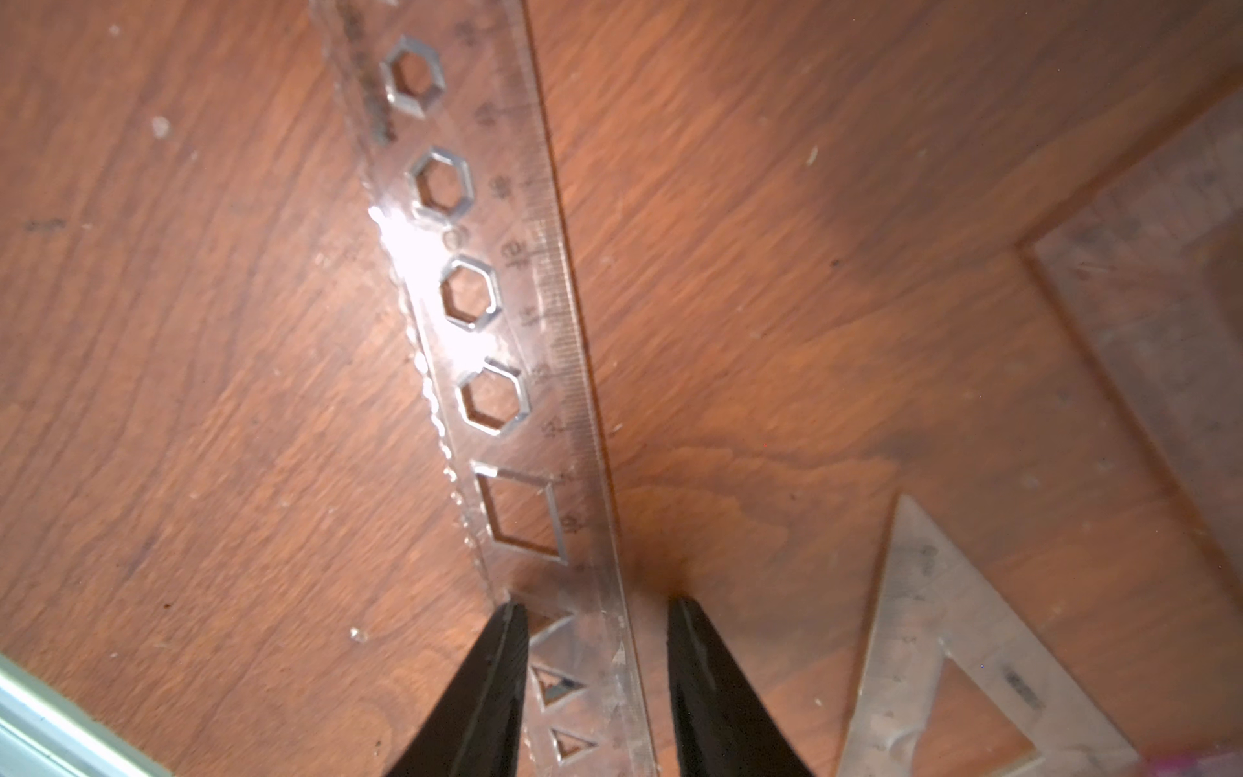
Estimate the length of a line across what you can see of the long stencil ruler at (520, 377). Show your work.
Real size ≈ 3.1 cm
Edges: (430, 403), (586, 359)
Size in pixels = √((586 − 430)² + (403 − 359)²) = 162 px
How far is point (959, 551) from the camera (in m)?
0.087
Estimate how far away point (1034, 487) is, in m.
0.082
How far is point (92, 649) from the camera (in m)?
0.111
